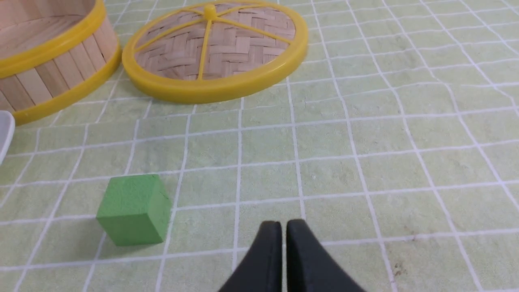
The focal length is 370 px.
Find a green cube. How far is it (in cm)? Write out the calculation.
Position in the image: (134, 212)
Edges: (97, 213), (170, 207)
Apparent size = sqrt((170 - 97)^2 + (213 - 207)^2) = 73 px
Physical size: about 5.1 cm
Distance from the camera = focal length * physical size / apparent size = 370 * 5.1 / 73 = 25.8 cm
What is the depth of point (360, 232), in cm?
25.3
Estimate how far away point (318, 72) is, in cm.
40.9
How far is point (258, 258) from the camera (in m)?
0.09
